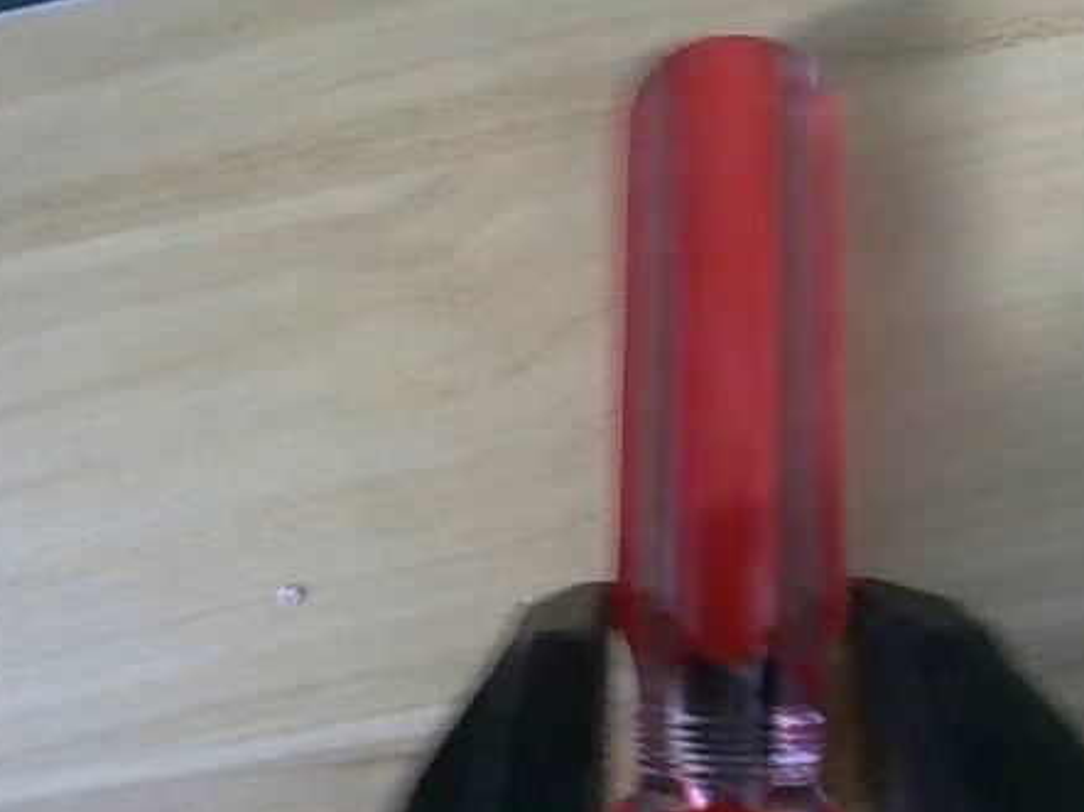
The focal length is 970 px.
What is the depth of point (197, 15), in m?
0.135
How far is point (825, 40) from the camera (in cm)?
12.2
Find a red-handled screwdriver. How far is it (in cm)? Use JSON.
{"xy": [724, 381], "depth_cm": 10.3}
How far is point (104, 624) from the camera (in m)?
0.127
